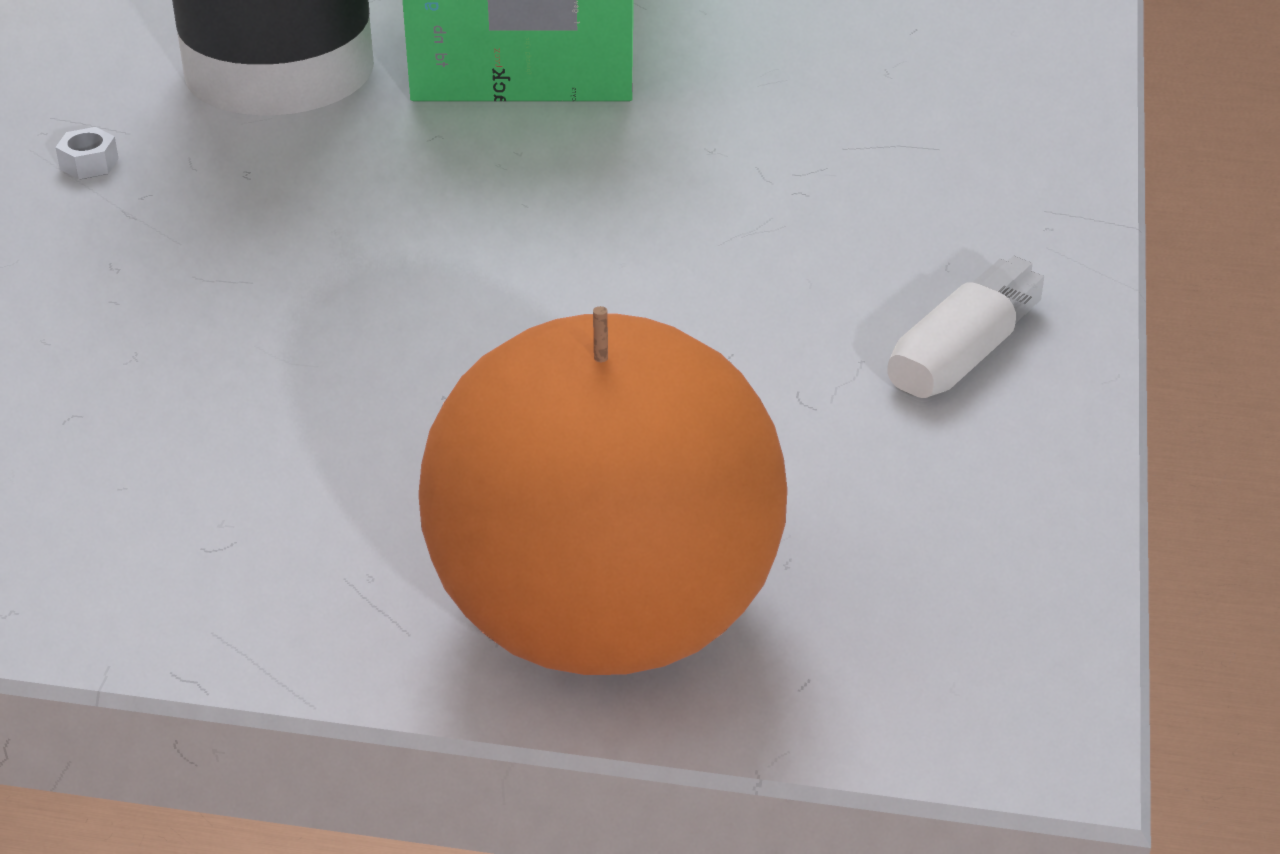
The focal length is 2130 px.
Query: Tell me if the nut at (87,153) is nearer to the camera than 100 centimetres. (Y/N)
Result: Y.
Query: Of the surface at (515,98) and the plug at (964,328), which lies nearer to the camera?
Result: Between the surface at (515,98) and the plug at (964,328), the one that comes first in depth is the plug at (964,328).
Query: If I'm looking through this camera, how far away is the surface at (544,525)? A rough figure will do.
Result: The surface at (544,525) is at a depth of 36 centimetres.
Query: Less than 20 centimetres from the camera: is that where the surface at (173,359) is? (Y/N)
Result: N.
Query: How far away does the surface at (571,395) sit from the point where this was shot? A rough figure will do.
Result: Seen from the camera, the surface at (571,395) lies at a depth of 36 centimetres.
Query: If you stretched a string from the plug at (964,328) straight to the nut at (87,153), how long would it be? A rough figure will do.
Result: The actual distance between the plug at (964,328) and the nut at (87,153) is close to 22 centimetres.
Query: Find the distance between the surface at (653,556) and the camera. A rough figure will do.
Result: Measured from the camera, the surface at (653,556) is 36 centimetres away.
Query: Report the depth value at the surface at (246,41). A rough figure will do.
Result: The surface at (246,41) appears at a camera distance of 54 centimetres.
